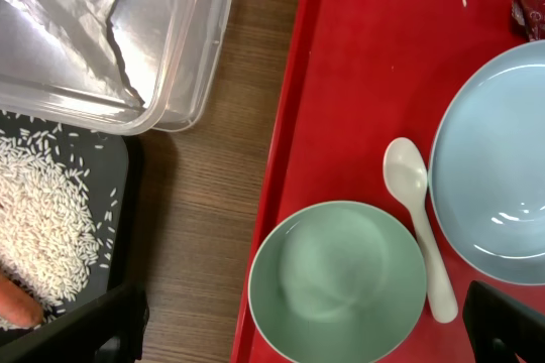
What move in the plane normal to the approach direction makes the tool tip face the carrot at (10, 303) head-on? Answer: 8.3 in left and 4.2 in down
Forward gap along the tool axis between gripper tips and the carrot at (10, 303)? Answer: 3.8 in
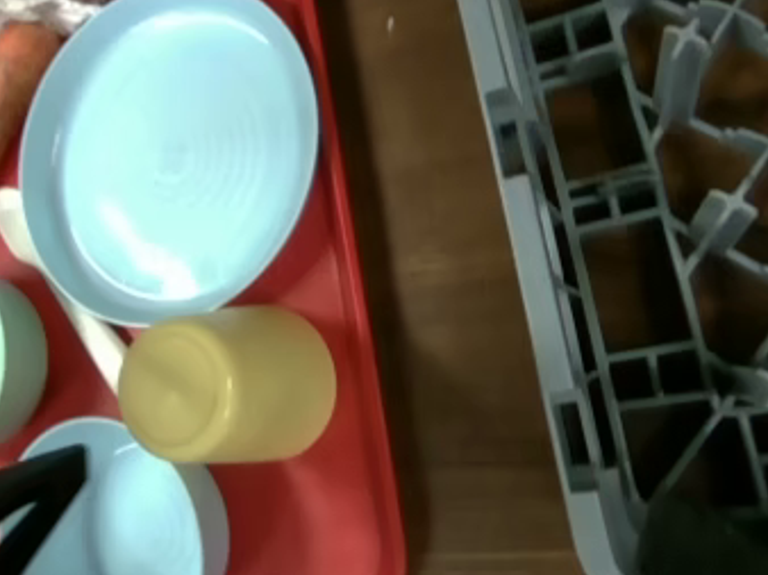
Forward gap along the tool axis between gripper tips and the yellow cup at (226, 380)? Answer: 6.4 in
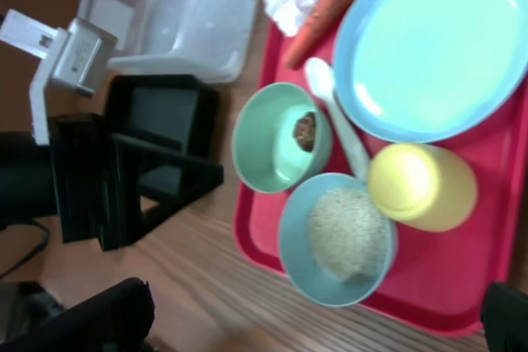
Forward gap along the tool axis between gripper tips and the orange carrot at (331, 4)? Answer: 13.6 in
